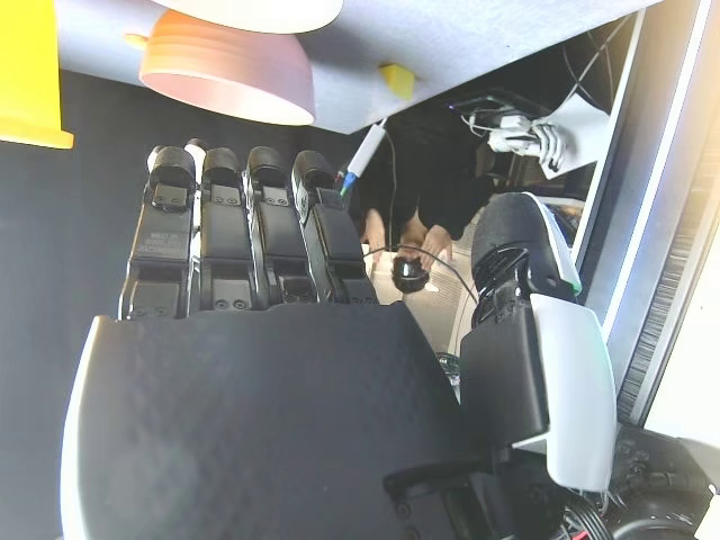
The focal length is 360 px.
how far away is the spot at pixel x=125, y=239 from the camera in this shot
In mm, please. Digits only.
645
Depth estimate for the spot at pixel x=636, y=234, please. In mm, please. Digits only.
396
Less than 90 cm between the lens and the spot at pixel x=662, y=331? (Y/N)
Y
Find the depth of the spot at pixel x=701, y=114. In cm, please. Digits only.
34.6
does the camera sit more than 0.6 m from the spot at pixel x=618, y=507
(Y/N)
N
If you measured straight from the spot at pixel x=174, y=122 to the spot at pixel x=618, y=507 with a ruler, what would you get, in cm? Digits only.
87.2
